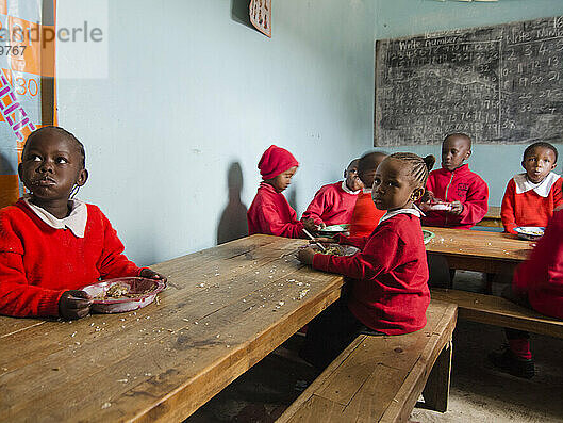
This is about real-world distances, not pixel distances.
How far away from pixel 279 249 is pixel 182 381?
4.81 feet

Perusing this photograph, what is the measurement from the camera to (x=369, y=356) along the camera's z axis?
1.72 m

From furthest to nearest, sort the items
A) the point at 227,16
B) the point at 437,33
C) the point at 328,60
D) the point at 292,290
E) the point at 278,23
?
the point at 437,33
the point at 328,60
the point at 278,23
the point at 227,16
the point at 292,290

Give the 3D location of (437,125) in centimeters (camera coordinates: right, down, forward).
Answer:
(214, -118, 570)

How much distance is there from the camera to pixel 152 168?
8.21ft

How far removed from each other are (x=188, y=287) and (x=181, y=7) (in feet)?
6.27

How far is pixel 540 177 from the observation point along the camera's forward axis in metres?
3.66

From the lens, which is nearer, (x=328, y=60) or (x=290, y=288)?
(x=290, y=288)

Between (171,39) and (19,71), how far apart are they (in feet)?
3.54

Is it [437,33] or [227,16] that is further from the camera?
[437,33]

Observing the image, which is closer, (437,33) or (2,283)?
(2,283)

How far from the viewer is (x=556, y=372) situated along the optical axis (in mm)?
2647

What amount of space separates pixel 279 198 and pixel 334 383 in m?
1.98

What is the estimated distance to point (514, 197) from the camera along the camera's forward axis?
3828 mm

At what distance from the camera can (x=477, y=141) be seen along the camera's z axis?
17.9 ft

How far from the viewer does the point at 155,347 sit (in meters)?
1.10

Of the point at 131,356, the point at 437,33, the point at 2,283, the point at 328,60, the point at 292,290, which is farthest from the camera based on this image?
the point at 437,33

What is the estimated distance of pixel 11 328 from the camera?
117cm

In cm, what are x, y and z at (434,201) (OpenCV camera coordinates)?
(140, -9, 380)

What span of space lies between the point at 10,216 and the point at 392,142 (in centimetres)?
543

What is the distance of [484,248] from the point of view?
260 centimetres

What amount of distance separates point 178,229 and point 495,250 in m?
2.02

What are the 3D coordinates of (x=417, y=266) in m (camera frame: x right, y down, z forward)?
(0.63, 0.26, 1.92)
